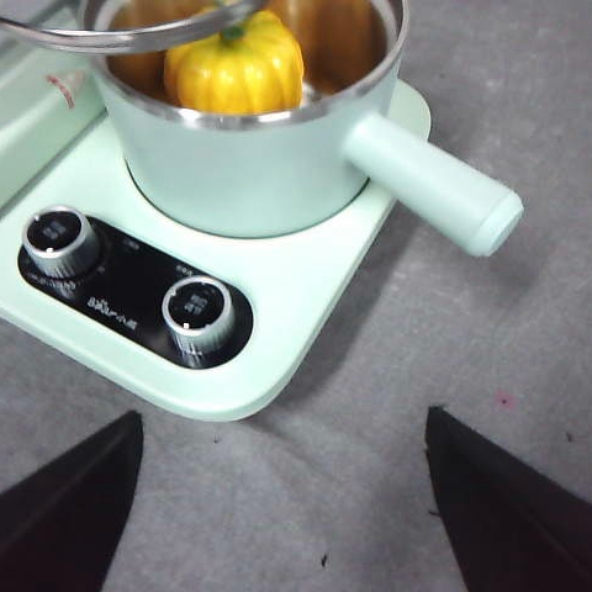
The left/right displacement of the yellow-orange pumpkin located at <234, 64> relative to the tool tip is 2.6 centimeters to the left.
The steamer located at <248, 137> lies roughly 15.3 centimeters from the fingertips.
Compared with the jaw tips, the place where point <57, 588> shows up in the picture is lower.
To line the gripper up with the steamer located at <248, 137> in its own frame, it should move 1.5 centimeters to the left and 4.8 centimeters up.
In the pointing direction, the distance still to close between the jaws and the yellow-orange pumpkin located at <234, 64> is 22.3 centimeters.
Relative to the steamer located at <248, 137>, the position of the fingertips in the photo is lower.
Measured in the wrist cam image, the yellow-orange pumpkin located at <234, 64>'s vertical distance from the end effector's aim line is 7.9 centimeters up.
